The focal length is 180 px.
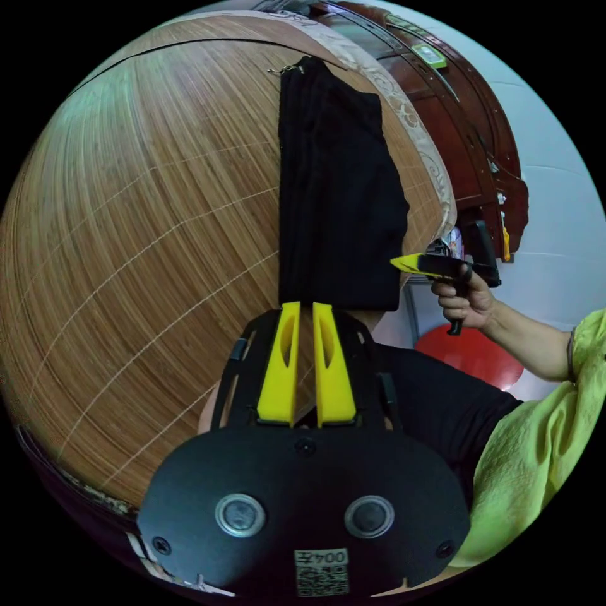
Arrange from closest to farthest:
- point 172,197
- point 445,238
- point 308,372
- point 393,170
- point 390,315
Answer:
point 172,197 → point 308,372 → point 393,170 → point 445,238 → point 390,315

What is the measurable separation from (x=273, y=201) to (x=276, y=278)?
94mm

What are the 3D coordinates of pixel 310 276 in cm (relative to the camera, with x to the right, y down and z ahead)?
(0.6, -3.8, 21.0)

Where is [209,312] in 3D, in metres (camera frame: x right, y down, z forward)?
(-0.090, 0.003, 0.154)

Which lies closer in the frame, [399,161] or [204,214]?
[204,214]

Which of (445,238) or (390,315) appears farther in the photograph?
(390,315)

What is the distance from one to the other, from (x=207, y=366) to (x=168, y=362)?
0.040 meters

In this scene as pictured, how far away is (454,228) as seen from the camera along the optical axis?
749 mm

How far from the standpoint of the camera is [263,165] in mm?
172

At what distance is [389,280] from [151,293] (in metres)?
0.333

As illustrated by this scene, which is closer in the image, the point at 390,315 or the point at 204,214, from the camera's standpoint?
the point at 204,214

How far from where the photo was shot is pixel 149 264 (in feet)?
0.389

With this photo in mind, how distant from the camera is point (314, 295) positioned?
21.5 centimetres

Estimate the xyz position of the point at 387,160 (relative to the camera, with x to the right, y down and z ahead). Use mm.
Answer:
(189, -342, 296)

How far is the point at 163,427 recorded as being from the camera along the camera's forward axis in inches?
4.89

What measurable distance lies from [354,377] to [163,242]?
181 mm

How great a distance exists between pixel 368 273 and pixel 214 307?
0.222 m

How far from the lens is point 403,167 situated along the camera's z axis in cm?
39.9

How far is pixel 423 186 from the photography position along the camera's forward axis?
1.608 feet

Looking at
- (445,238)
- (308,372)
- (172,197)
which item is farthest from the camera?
(445,238)

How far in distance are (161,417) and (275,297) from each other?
182mm

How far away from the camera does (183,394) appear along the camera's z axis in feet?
0.458

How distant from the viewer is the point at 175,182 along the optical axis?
11.9 cm
